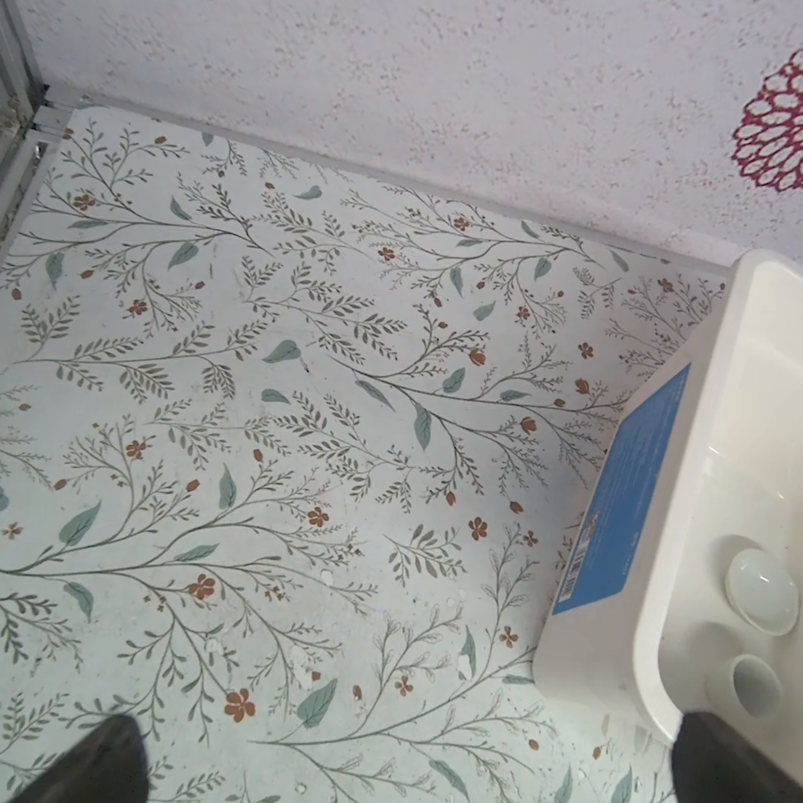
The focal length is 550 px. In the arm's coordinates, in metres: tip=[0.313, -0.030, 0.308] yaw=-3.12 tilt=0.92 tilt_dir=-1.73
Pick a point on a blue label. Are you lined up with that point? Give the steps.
Blue label: at (626, 484)
Where the gripper would land if lowered straight down: (303, 716)
Offset right in the image ≈ 0.218 m
Offset up in the image ≈ 0.142 m
Image right, in the arm's axes = (cos(yaw), sin(yaw)) = (cos(-3.12), sin(-3.12)) = (-1.000, -0.022)
Image up, in the arm's axes = (-sin(yaw), cos(yaw)) = (0.022, -1.000)
Move = offset right × image right + offset up × image up = 0.218 × (-1.000, -0.022) + 0.142 × (0.022, -1.000) = (-0.215, -0.147) m
Target = tip + move = (0.313, -0.030) + (-0.215, -0.147) = (0.098, -0.177) m
Distance to move = √((-0.215)² + (-0.147)²) = 0.260 m
Lined up (within 0.02 m)? 0.260 ≥ 0.02, so no
